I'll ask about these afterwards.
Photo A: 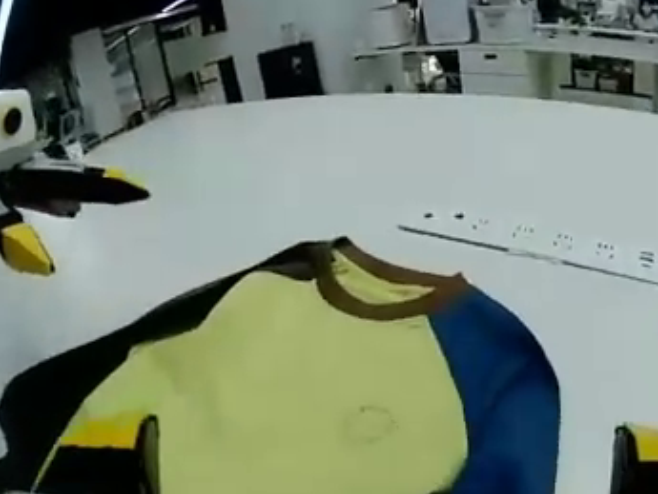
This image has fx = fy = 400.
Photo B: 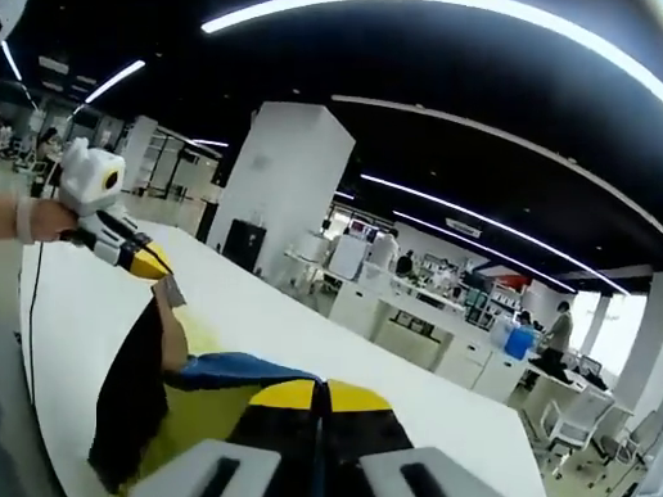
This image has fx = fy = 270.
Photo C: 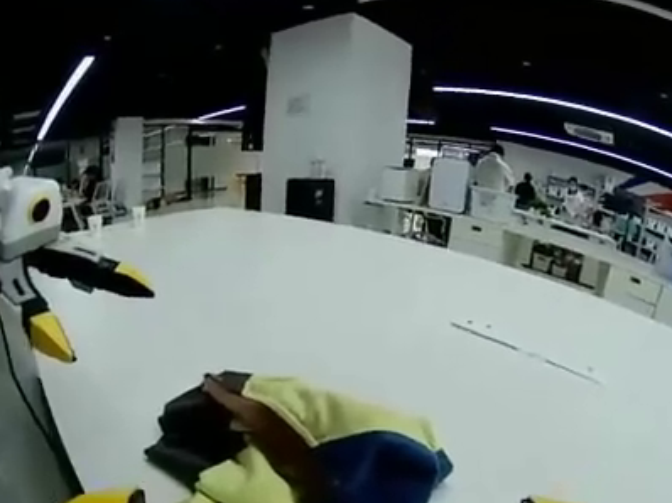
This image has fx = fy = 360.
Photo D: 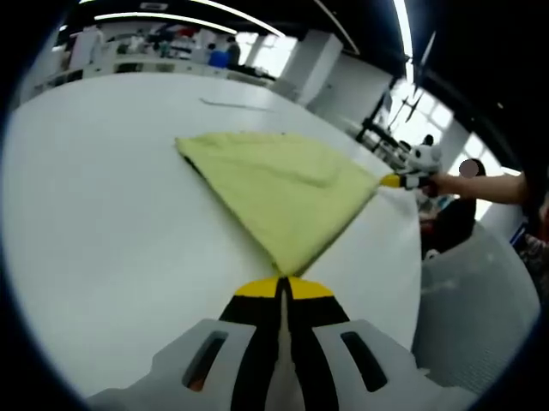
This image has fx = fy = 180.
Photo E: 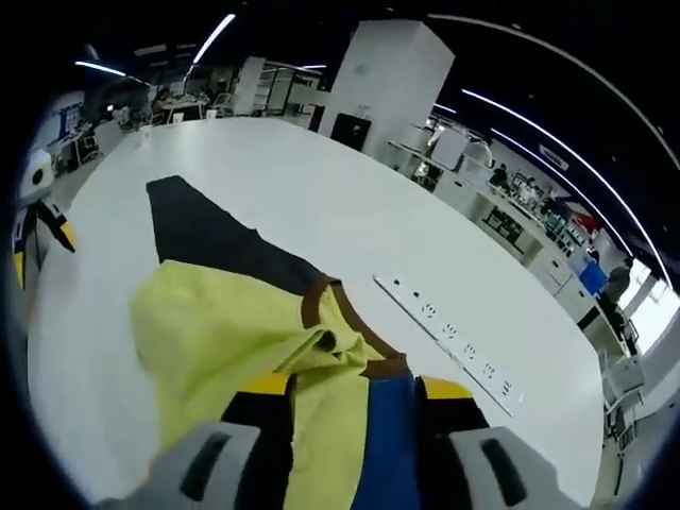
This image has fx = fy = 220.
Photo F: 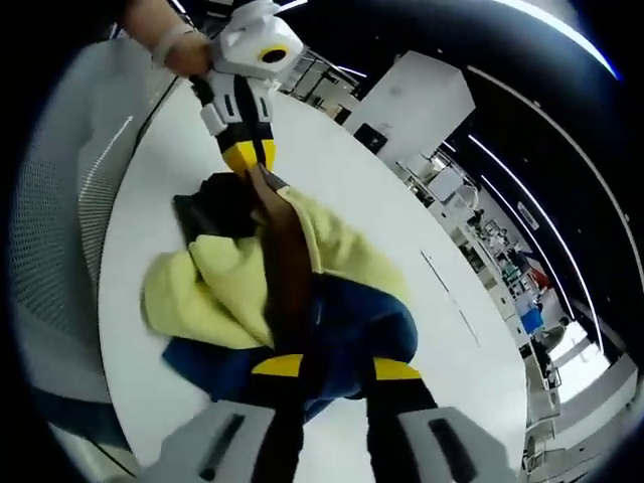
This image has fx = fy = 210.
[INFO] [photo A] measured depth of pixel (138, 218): 62.2 centimeters
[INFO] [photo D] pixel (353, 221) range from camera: 23.2 centimeters
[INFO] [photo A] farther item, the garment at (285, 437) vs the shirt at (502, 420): The garment
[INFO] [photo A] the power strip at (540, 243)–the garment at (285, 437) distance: 28.2 centimeters
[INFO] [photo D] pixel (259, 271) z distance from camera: 12.5 centimeters
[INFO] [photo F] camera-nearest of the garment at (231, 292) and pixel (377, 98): The garment at (231, 292)
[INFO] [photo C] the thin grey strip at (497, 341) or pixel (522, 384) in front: Pixel (522, 384)
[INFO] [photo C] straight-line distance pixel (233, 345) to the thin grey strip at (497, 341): 41.0 centimeters
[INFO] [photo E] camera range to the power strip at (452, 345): 26.8 centimeters
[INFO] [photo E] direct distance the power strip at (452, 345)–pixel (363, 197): 41.2 centimeters
